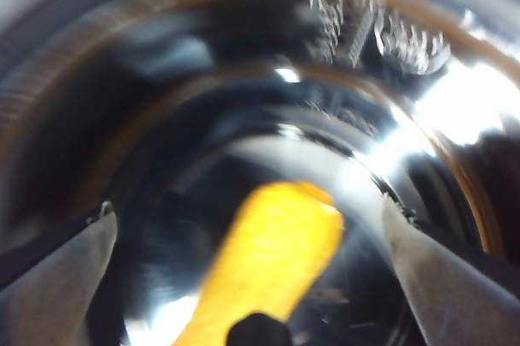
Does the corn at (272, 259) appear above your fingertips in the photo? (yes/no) No.
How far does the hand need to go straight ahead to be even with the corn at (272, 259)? To be level with the corn at (272, 259), the gripper must still advance 5 millimeters.
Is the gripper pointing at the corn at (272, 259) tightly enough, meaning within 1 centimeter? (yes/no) no
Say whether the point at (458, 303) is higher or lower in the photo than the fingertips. The point at (458, 303) is lower in the photo.
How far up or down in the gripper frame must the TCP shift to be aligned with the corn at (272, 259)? The up/down move of the end effector in its own frame that lines it up with the corn at (272, 259) is 24 millimeters down.
